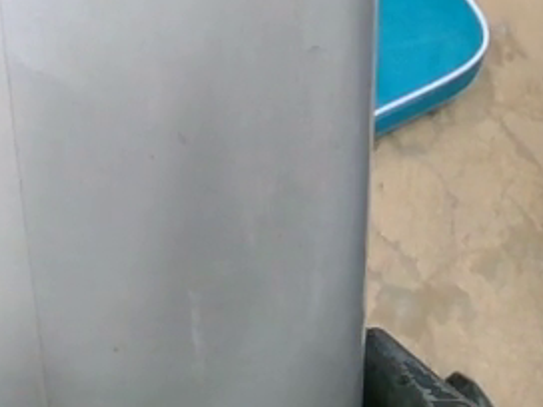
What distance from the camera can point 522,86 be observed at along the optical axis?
48.5 centimetres

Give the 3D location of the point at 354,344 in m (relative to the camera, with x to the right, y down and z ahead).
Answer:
(0.010, 0.017, 0.102)

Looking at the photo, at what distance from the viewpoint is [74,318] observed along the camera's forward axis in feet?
0.262

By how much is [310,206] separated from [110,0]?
1.14 inches

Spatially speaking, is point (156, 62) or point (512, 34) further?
point (512, 34)

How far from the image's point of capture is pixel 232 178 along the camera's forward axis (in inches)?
3.12

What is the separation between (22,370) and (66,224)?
16 mm

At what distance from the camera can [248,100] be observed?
0.256 ft

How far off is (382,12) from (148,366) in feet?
1.302

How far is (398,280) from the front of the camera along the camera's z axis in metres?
0.413

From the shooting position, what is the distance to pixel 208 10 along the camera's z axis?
0.242 feet

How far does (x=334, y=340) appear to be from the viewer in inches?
3.77

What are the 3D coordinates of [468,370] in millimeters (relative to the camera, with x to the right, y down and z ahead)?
(88, 76, 395)

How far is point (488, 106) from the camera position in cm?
47.4

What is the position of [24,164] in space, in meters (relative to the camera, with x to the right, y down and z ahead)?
(-0.022, -0.003, 0.075)

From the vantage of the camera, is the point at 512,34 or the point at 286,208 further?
the point at 512,34

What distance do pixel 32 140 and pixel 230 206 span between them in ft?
0.062

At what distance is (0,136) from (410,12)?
0.406m

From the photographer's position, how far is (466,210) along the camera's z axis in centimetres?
43.8
